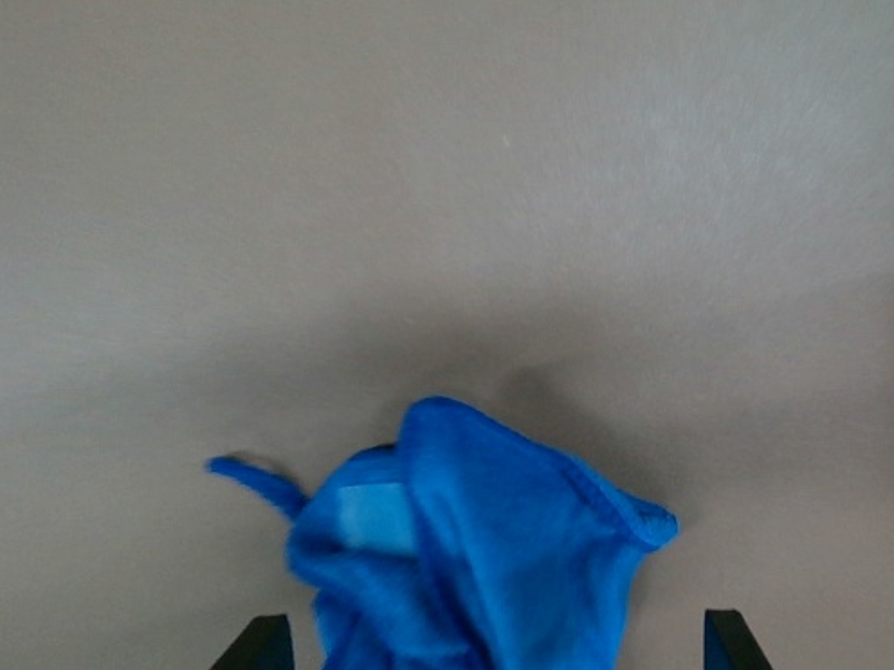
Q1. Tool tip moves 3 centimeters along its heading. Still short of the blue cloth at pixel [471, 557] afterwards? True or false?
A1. true

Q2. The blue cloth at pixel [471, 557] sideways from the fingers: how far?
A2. 0.011 meters to the left

